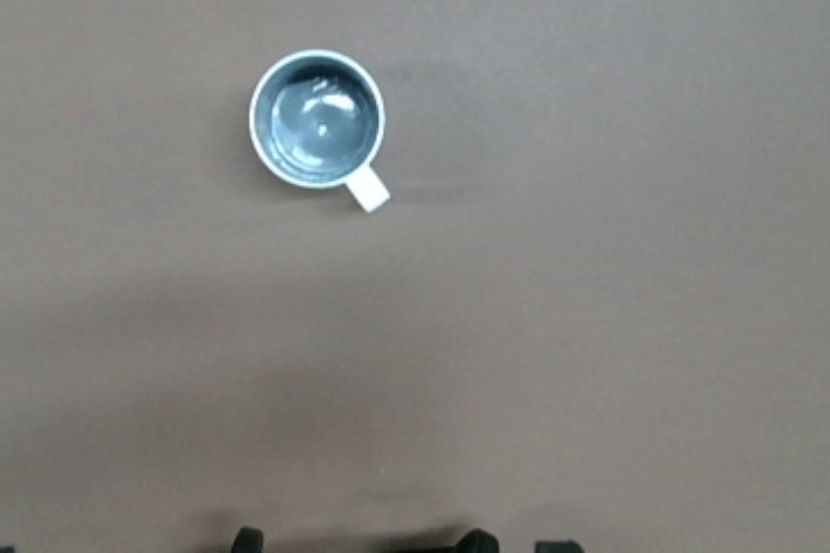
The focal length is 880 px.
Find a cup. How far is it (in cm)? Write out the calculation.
Pixel: (318, 114)
Edge pixels: (313, 50), (320, 186)
Size in pixels = √((320 − 313)² + (186 − 50)²) = 136 px
Real size ≈ 9.0 cm
Distance from the camera = focal length × real size / size in pixels = 880 × 9.0 / 136 = 58.2 cm
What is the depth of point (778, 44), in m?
0.609
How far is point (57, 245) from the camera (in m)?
0.641
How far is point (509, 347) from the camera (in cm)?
63.7
